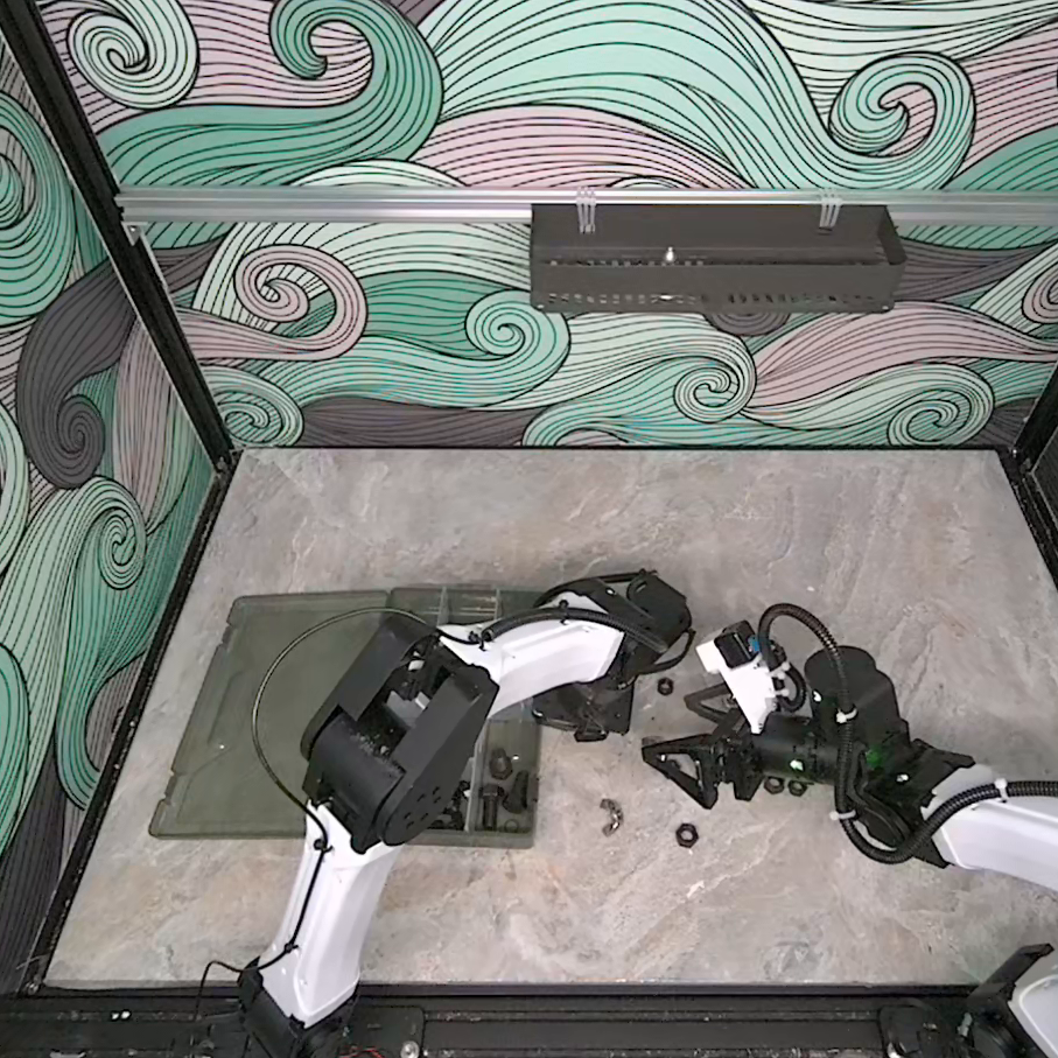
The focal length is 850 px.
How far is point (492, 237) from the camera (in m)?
1.03
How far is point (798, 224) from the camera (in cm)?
96.7
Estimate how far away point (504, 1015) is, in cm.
77.9
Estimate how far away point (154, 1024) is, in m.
0.78
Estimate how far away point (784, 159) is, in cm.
94.8
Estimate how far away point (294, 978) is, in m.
0.62
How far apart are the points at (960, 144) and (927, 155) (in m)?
0.04
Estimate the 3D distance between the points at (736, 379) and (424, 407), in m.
0.46
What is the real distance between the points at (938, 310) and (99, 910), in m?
1.18
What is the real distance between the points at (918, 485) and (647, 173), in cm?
58.0
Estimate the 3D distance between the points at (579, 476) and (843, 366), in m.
0.40
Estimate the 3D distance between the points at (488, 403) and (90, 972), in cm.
79.2
